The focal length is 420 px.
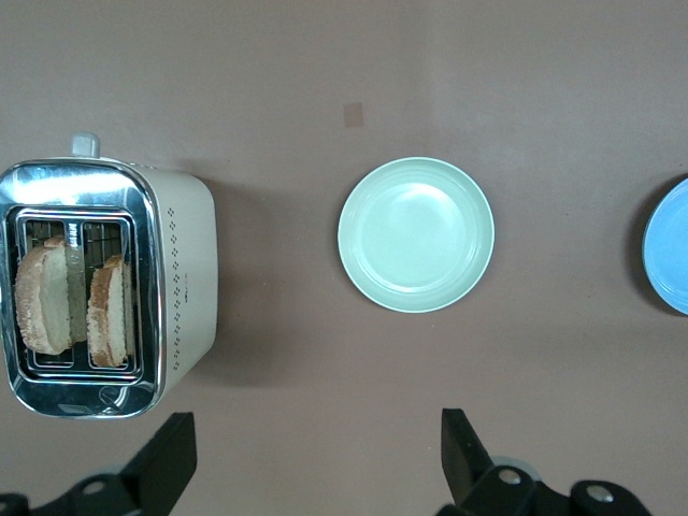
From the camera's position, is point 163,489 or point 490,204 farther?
point 490,204

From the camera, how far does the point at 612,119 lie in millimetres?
530

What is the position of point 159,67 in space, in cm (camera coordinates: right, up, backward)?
(-23.9, 24.9, -52.5)

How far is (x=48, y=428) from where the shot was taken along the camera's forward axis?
1.964ft

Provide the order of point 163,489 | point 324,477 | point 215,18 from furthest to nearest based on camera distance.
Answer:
1. point 324,477
2. point 215,18
3. point 163,489

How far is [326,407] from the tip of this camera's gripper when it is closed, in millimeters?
451

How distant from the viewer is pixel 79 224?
373 millimetres

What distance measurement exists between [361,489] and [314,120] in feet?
1.73

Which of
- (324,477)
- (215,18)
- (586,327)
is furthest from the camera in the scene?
(324,477)

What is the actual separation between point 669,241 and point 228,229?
1.910 ft

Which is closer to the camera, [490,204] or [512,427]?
[490,204]

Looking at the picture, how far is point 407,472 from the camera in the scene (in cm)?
60.5

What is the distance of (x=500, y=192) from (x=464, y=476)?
48.2cm

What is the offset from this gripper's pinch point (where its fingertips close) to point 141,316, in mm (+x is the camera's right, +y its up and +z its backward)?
(-183, 12, -225)

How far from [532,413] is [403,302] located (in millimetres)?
252

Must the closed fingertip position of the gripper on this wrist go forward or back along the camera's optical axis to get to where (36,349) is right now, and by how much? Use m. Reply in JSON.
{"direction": "forward", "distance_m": 0.191}

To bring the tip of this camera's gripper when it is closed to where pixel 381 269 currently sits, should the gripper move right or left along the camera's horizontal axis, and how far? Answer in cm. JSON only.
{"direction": "right", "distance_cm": 5.5}

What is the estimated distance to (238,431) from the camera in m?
0.60

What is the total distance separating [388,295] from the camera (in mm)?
552

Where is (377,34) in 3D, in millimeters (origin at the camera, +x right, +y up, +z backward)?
(38, 285, -518)

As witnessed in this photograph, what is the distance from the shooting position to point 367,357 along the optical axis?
579 mm

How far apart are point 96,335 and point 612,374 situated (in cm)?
63.8

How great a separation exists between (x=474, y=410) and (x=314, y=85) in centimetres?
49.2

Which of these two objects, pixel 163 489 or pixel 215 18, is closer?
pixel 163 489

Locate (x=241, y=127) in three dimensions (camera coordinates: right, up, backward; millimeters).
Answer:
(-137, 174, -535)

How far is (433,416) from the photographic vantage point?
59.1 cm

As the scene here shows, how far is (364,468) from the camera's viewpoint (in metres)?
0.60
